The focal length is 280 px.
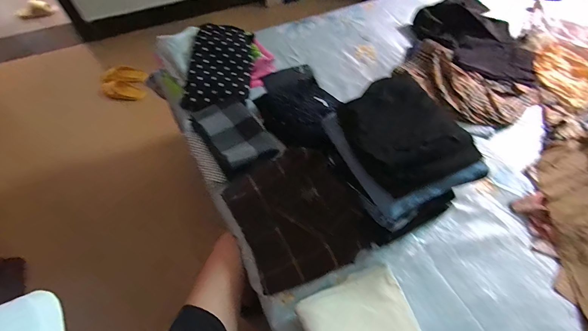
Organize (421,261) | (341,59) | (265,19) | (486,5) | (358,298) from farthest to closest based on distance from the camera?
(265,19) → (486,5) → (341,59) → (421,261) → (358,298)

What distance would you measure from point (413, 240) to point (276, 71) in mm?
637

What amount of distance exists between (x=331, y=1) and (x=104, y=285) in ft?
7.177

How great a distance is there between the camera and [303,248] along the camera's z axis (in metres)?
0.616

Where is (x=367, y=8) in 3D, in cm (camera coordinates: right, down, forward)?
(29.6, -62.9, 113.0)

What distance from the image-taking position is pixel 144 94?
1548 millimetres

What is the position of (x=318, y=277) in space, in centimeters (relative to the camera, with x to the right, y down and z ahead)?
(5.3, 24.0, 60.4)

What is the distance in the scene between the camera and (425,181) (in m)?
0.533

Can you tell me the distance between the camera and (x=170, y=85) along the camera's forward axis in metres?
0.863

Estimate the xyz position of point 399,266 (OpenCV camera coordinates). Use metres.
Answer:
(0.230, 0.221, 0.616)

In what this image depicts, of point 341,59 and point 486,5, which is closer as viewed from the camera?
point 341,59

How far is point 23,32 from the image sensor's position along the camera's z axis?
179.8 centimetres

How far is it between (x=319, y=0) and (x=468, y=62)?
1468 mm

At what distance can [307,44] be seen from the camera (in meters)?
1.000

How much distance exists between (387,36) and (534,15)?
61.0 centimetres

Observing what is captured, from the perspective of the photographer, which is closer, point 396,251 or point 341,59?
point 396,251

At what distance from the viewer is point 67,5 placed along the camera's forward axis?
183.6cm

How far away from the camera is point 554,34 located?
3.370 feet

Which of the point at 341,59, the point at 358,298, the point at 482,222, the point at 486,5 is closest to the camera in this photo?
the point at 358,298

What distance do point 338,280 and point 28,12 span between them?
8.333 feet

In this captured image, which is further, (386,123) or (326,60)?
(326,60)

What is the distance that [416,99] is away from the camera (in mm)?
606

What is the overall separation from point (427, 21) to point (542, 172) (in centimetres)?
63.9
